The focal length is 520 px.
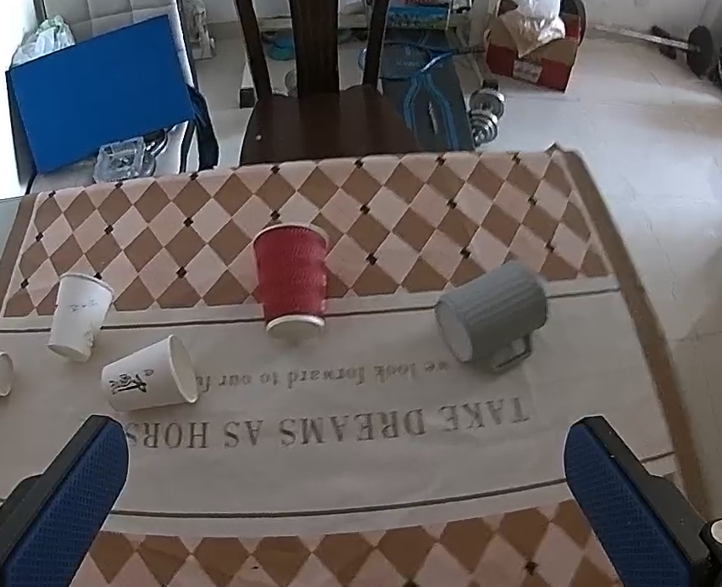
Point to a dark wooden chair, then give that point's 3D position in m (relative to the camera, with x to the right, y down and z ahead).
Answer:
(312, 34), at (-0.125, -0.681, 1.255)

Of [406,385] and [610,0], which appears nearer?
[406,385]

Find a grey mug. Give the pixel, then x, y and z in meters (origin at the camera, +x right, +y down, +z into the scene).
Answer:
(493,324), at (0.139, 0.033, 0.538)

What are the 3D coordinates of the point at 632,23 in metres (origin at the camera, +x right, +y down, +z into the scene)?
(1.546, -1.493, 2.367)

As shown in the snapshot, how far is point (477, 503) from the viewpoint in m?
0.503

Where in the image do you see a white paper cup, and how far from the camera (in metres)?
[151, 372], 0.506 metres

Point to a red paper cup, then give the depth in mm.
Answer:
[291,281], 567 mm

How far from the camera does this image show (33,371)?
567mm

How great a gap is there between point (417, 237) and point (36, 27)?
1268 millimetres

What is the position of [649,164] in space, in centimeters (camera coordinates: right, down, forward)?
(118.7, -51.2, 186.4)

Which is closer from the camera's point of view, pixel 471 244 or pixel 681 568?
pixel 681 568

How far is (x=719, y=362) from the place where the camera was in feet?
4.515

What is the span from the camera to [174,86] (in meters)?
1.210

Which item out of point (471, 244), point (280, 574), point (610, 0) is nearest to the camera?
point (280, 574)

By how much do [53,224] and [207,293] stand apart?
30.2 centimetres

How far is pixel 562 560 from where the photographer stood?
1.522ft

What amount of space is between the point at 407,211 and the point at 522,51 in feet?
5.558

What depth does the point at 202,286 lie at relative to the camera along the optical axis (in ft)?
2.107

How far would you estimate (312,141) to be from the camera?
1.296m

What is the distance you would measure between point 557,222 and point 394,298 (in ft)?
0.894

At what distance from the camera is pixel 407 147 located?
4.218 feet
